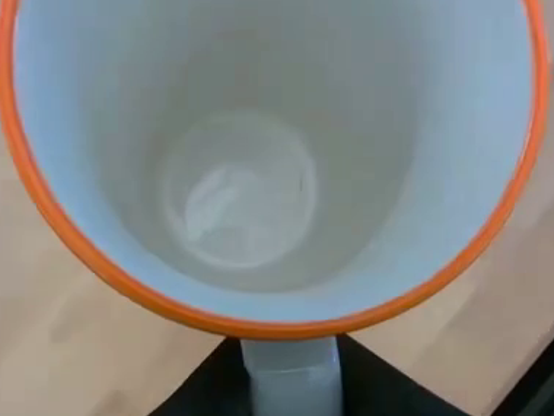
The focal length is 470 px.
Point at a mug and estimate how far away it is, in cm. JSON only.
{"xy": [274, 140], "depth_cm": 13.1}
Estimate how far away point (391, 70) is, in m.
0.099
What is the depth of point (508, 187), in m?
0.072
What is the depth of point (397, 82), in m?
0.098
